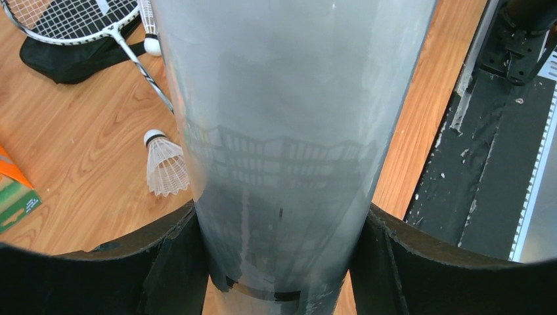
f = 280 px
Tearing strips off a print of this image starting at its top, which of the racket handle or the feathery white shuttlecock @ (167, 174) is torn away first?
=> The racket handle.
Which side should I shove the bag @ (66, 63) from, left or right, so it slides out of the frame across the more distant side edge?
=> Left.
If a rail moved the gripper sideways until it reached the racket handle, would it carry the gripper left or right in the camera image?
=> Left.
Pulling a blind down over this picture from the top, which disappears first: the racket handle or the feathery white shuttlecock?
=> The racket handle.
